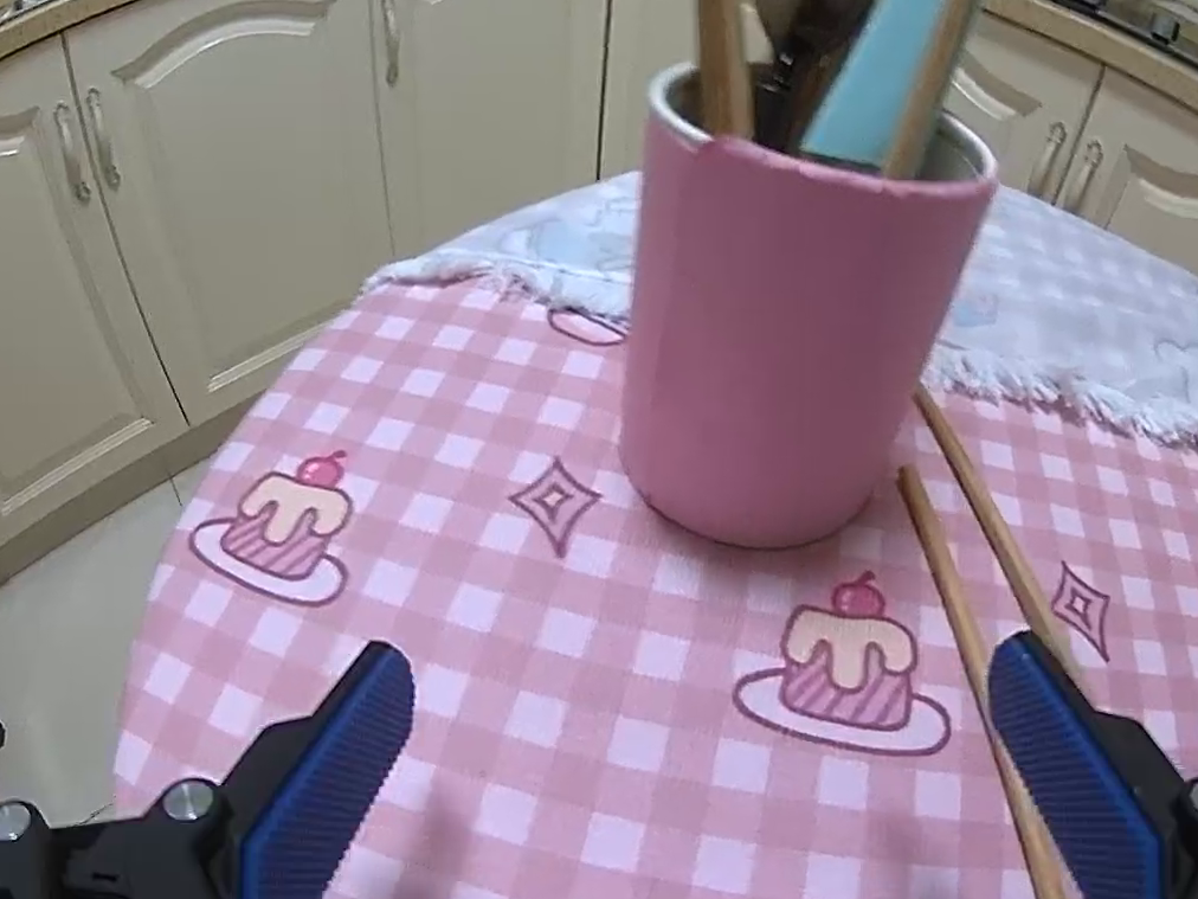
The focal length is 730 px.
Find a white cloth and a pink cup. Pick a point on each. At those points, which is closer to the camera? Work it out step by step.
White cloth: at (1069, 320), depth ≈ 29.8 cm
Pink cup: at (793, 288), depth ≈ 14.0 cm
Compare the depths: 14.0 < 29.8
Closer to the camera: pink cup
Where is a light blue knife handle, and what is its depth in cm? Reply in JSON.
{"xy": [858, 116], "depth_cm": 16.8}
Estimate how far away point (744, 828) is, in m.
0.14
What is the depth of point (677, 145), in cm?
13.3
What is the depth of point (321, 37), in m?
0.78
